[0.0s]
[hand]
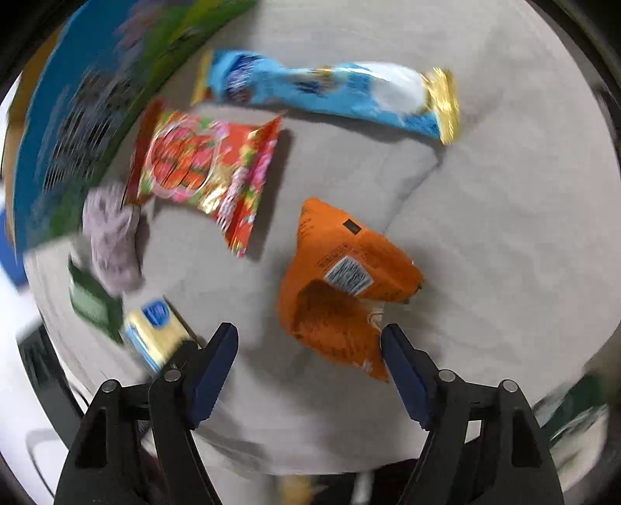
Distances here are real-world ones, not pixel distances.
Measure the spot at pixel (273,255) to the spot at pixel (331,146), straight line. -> around 7.1 centimeters
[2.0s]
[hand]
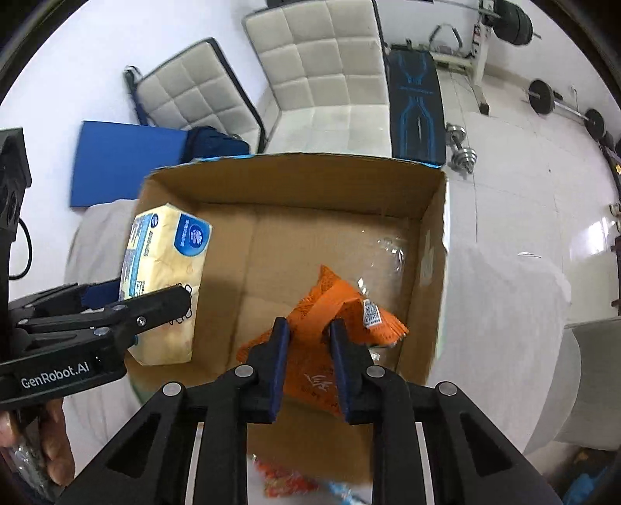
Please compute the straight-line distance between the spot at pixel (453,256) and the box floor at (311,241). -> around 16.6 centimeters
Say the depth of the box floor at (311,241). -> around 27.5 centimeters
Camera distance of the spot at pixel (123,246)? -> around 38.4 centimeters
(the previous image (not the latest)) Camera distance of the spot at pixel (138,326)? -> around 13.6 centimeters
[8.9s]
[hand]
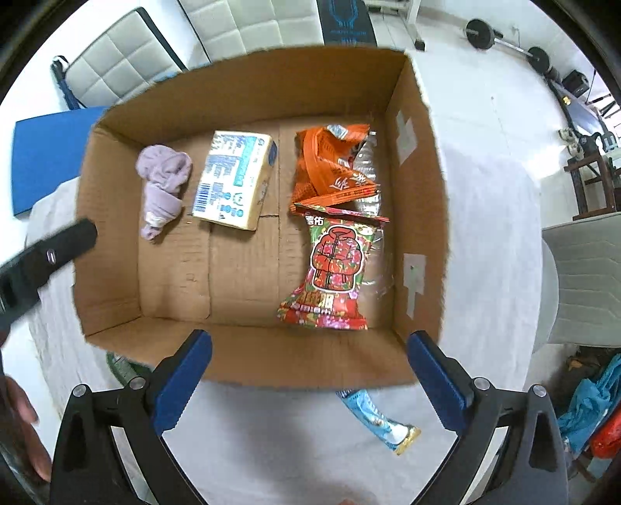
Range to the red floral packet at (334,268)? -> around 20.0 centimeters
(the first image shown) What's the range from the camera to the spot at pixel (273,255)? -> around 14.3 centimeters
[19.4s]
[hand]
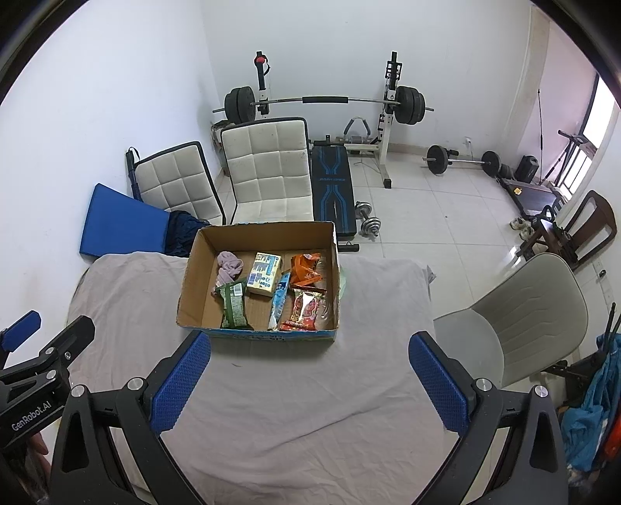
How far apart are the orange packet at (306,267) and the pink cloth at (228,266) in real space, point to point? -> around 18.4 centimeters
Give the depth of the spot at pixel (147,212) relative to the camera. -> around 84.6 centimeters
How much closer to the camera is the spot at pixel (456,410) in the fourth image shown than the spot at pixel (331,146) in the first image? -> 5.3 centimeters
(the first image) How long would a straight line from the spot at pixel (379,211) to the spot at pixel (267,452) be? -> around 29.8 centimeters
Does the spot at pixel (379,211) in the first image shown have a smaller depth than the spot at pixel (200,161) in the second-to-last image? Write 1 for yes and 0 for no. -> 1
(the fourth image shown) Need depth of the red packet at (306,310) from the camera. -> around 49.7 centimeters
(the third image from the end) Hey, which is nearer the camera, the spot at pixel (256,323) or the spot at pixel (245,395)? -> the spot at pixel (245,395)
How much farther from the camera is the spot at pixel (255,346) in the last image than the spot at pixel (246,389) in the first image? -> 29.2 centimeters
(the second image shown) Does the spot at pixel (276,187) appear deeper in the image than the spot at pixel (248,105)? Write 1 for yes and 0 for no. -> 0
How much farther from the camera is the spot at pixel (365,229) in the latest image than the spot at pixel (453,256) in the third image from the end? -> 123.4 centimeters
